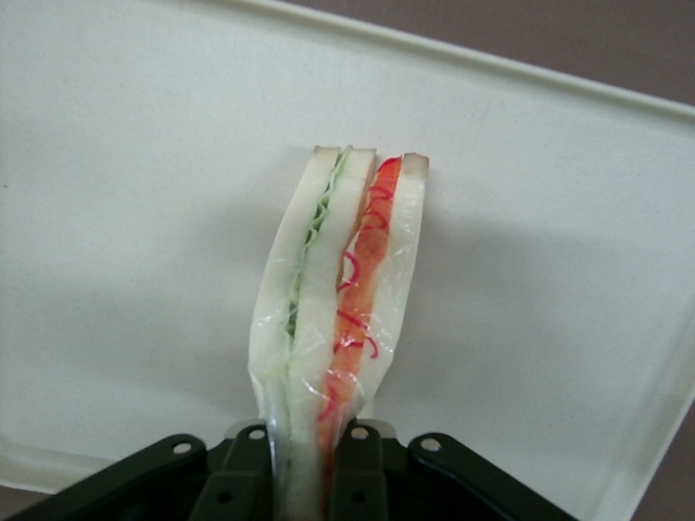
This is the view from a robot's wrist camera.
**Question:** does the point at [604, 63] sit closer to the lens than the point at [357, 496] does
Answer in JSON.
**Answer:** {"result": false}

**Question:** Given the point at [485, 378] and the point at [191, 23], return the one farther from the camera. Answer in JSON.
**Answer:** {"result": "point at [485, 378]"}

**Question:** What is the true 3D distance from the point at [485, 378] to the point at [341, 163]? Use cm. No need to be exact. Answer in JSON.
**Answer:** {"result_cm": 14}

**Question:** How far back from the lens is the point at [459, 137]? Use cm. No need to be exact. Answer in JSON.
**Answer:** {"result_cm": 19}

